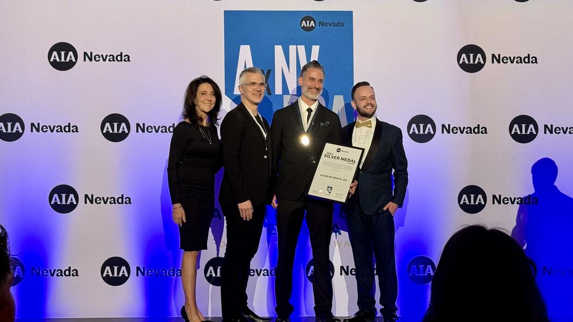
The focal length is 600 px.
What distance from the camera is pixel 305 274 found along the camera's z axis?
15.9ft

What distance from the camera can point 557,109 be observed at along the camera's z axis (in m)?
4.89

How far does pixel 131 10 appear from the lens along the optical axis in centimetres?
488

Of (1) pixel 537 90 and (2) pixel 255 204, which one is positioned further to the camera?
(1) pixel 537 90

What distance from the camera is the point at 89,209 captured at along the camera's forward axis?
15.8 ft

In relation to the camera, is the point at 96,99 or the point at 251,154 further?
the point at 96,99

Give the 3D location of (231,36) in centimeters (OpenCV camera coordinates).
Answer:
(-44, -101, 489)

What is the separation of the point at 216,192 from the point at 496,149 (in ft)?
7.59

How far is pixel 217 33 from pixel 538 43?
104 inches

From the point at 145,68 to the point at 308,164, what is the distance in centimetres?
164

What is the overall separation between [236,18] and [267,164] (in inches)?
56.6

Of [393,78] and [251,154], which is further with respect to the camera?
[393,78]

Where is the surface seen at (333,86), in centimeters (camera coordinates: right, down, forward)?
(38, -61, 488)

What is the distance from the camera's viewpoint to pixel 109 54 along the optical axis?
486cm

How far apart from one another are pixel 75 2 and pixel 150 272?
225 cm

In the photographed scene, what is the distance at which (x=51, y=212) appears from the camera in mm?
4802

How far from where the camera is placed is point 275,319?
4.51m

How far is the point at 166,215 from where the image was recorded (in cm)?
483

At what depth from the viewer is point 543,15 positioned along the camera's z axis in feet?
16.2

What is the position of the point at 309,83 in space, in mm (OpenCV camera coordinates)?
(166, -558, 4310)

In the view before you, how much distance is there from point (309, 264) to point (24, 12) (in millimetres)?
3057
